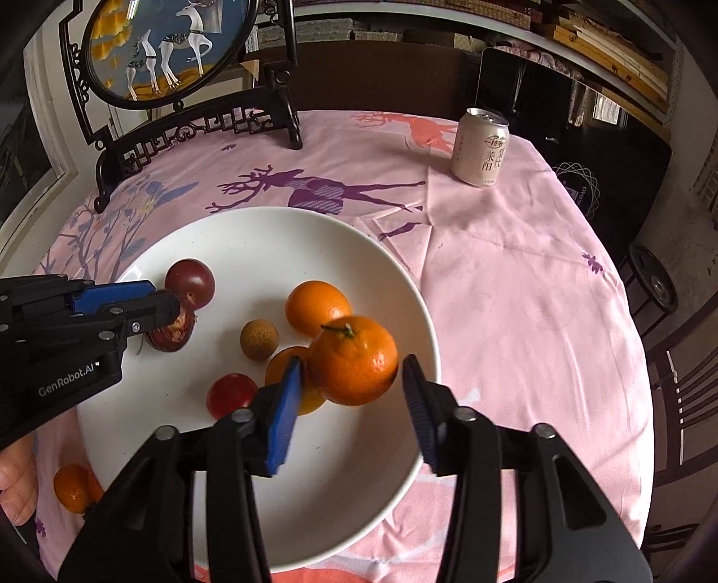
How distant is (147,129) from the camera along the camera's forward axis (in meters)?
0.303

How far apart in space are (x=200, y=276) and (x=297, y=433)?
122mm

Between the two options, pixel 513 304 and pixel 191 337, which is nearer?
pixel 191 337

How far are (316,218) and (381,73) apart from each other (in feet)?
3.005

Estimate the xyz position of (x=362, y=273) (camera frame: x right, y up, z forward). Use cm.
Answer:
(0.5, 1.3, 18.9)

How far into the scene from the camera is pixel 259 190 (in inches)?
11.19

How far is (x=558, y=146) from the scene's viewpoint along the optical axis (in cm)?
152.5

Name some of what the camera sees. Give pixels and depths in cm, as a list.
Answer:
- stemmed tangerine (352, 360): 10.0 cm
- white plate (340, 506): 10.6 cm
- drink can (480, 147): 26.0 cm

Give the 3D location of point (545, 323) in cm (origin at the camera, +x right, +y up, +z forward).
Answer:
(15.3, -2.4, 18.3)

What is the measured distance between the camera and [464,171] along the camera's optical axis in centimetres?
29.6

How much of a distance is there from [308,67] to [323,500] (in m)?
1.176

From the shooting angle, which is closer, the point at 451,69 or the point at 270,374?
the point at 270,374

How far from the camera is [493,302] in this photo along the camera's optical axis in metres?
0.196

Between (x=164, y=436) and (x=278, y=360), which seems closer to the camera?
(x=164, y=436)

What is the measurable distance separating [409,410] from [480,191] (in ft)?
0.942

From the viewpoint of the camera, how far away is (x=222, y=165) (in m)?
0.334

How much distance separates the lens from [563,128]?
1.434 meters

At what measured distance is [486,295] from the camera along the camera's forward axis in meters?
0.200
